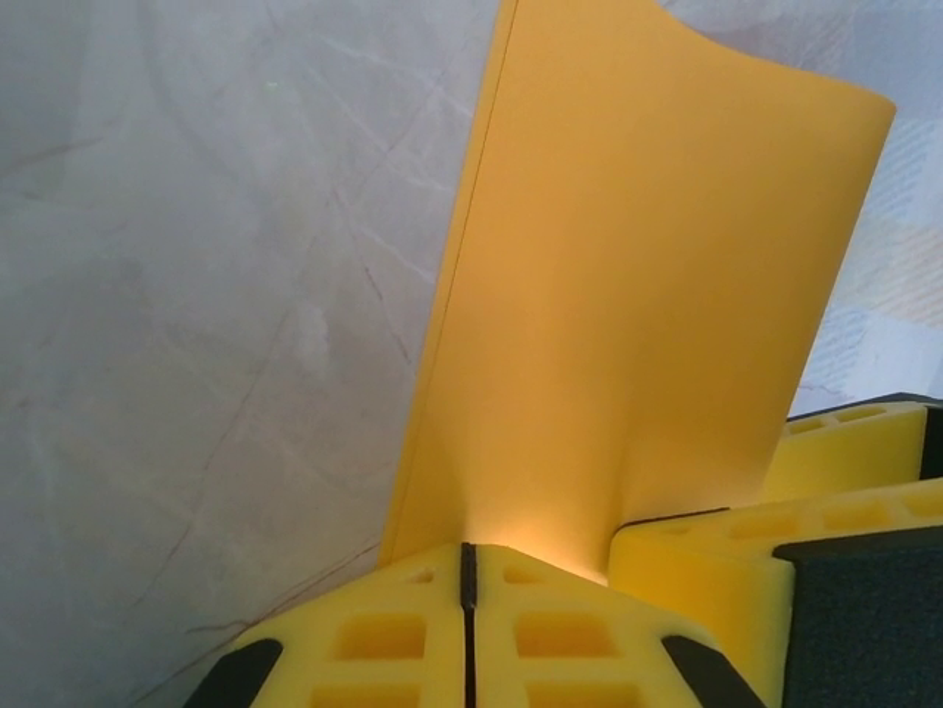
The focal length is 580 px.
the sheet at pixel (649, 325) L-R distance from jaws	1.3 inches to the right
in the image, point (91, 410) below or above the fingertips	above
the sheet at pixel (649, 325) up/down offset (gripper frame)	1.3 inches up
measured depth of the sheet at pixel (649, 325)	4.0 inches
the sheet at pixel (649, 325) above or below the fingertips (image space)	above
